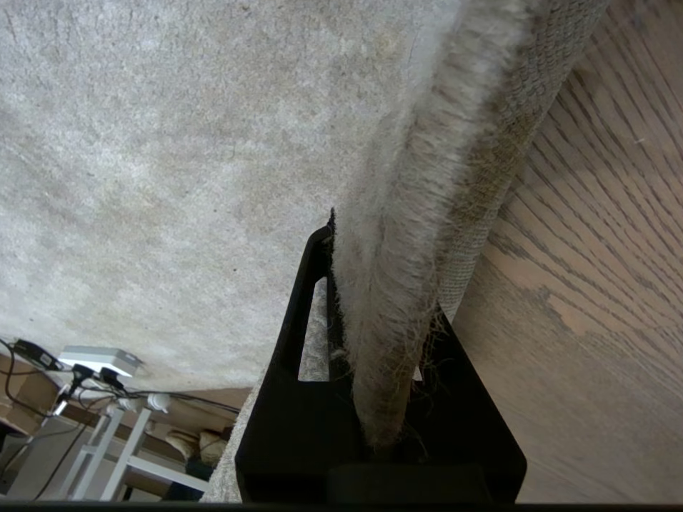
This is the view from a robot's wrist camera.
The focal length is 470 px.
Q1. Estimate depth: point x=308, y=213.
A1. 32.8 cm

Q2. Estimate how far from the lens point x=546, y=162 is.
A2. 25.6 cm

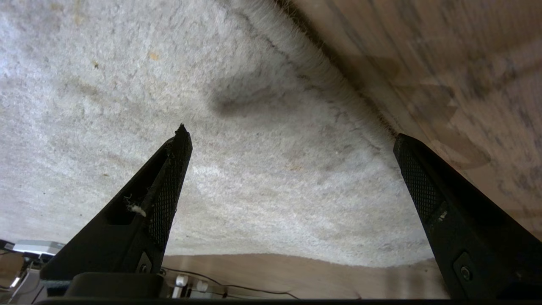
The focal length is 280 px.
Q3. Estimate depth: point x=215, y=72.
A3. 14.4 cm

